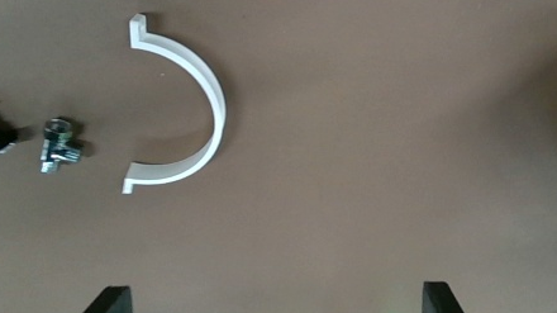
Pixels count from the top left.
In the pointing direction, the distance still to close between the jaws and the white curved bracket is 33.8cm.
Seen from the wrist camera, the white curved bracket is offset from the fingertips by 16.7cm to the left.
